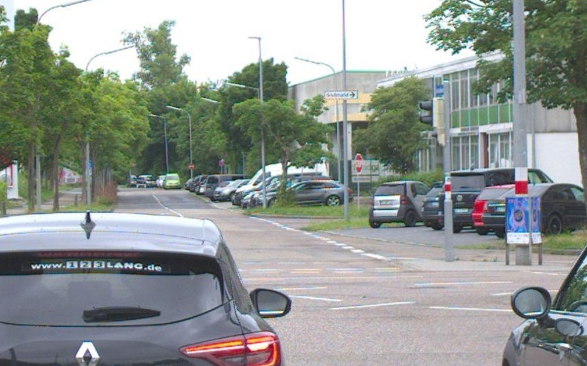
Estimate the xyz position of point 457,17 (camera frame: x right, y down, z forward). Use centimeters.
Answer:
(393, -397, 5819)

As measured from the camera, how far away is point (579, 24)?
54.0 meters

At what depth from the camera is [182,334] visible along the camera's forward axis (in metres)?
9.15

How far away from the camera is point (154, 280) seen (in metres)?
9.38

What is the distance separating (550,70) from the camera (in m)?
54.5

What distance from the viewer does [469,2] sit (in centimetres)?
5775

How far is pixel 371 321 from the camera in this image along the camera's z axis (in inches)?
1003

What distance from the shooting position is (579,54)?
2208 inches

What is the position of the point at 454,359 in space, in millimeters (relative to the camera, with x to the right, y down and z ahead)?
(1381, 1507, 20755)

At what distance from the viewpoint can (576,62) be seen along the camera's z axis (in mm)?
56115

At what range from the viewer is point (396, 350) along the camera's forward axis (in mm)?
21625

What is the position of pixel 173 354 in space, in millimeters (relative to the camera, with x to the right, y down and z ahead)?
(-456, 647, 9104)
